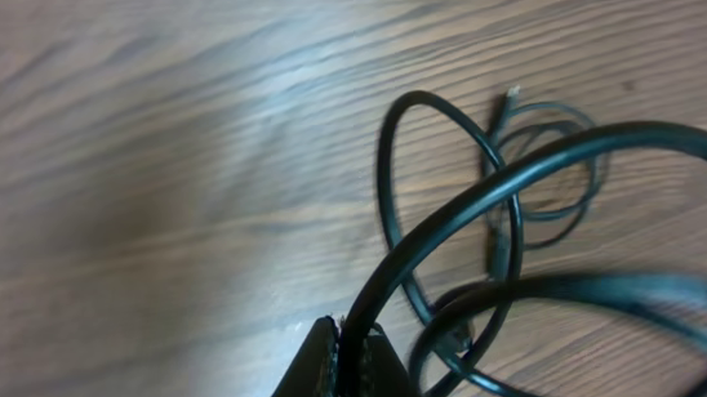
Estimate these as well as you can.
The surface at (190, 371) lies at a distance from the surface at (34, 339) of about 9 centimeters.
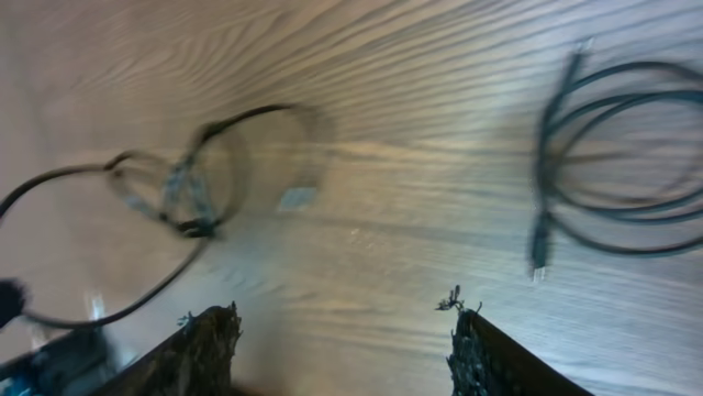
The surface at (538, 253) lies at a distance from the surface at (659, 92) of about 12 centimeters.
